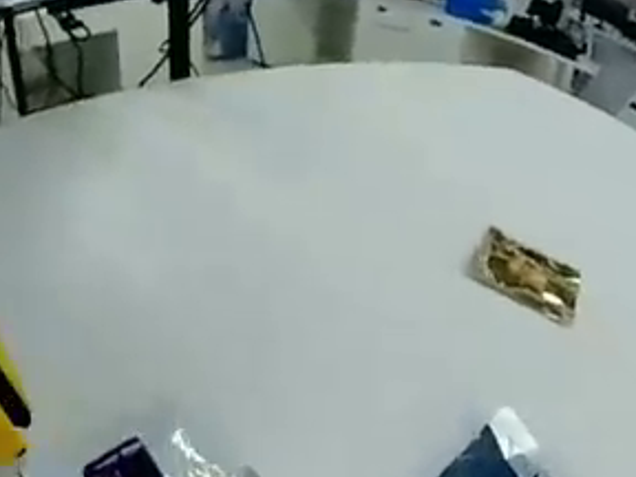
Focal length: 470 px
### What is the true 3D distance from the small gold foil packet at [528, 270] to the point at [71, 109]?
41.1 cm

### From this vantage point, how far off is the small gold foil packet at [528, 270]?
24.7 cm

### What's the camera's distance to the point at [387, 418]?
15.2 cm

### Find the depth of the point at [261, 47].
337.8 cm

